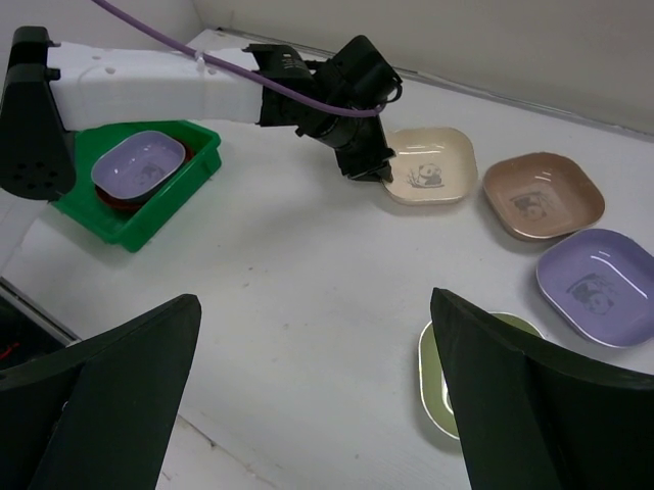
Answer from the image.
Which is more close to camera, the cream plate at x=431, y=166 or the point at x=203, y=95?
The point at x=203, y=95.
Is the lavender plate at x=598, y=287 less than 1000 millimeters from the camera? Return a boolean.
True
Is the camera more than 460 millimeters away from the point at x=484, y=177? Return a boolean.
True
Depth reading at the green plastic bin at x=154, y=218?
626 millimeters.
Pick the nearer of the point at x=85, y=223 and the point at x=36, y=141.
The point at x=36, y=141.
